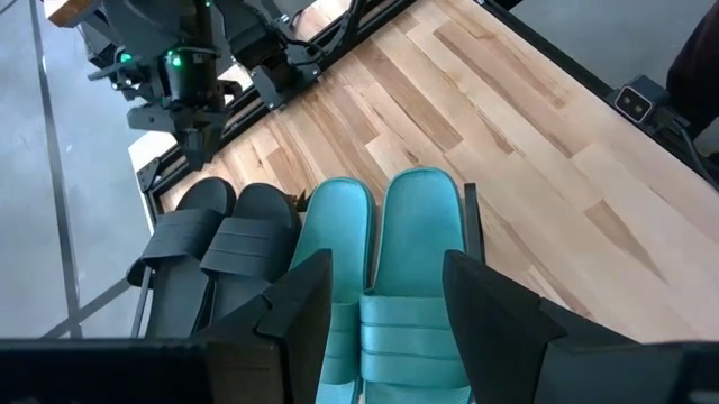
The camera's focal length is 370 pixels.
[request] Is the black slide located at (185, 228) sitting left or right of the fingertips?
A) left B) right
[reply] A)
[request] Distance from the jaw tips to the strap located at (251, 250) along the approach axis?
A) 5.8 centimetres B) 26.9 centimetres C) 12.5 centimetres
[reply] B)
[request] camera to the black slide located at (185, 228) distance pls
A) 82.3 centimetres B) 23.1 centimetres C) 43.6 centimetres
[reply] C)
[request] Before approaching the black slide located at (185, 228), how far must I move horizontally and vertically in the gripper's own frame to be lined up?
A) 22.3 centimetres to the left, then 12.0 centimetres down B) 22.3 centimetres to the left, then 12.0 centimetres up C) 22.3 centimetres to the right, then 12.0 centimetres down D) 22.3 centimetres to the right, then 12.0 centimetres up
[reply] A)
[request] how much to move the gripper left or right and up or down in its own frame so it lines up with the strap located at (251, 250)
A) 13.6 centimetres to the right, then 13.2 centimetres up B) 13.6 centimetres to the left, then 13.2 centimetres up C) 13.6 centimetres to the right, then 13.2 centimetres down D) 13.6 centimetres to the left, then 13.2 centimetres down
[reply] D)
